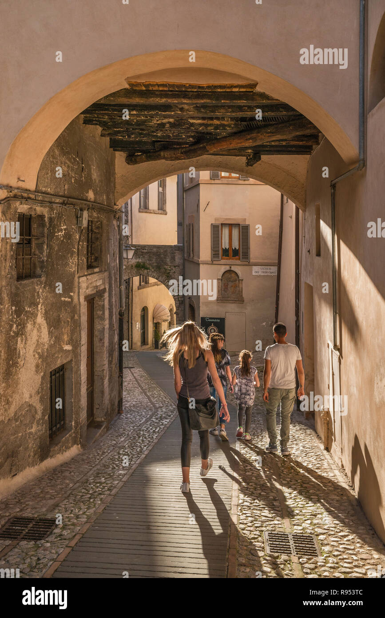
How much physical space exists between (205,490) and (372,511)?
5.84 feet

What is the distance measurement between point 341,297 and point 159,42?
3.35 meters

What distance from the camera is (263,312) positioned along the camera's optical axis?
21.4m

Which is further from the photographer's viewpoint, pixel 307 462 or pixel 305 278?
pixel 305 278

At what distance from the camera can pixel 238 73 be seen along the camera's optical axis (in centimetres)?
596

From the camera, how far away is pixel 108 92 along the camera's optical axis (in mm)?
6402

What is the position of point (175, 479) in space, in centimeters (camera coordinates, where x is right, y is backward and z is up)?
(-19, -651, -191)

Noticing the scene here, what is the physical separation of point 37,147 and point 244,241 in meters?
15.6

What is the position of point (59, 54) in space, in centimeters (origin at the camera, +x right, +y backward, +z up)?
(-130, -566, 248)

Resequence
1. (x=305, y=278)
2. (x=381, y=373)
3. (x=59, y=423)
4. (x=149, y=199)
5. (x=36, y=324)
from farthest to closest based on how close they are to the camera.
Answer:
(x=149, y=199)
(x=305, y=278)
(x=59, y=423)
(x=36, y=324)
(x=381, y=373)

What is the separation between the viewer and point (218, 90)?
270 inches

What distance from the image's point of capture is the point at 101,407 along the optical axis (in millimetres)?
9992

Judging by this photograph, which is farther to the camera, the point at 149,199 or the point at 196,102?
the point at 149,199

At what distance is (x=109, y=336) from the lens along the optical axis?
1048 centimetres

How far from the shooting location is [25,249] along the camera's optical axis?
6738 mm

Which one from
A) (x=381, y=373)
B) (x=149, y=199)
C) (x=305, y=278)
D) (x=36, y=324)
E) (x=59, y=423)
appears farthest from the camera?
(x=149, y=199)

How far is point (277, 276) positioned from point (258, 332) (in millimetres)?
2951

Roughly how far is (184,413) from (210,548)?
151 cm

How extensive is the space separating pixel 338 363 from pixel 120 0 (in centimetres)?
457

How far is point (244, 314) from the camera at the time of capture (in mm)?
21484

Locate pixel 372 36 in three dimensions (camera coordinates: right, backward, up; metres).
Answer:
(1.59, -5.13, 2.40)

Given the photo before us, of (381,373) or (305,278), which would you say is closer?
(381,373)

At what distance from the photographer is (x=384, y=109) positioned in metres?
4.57
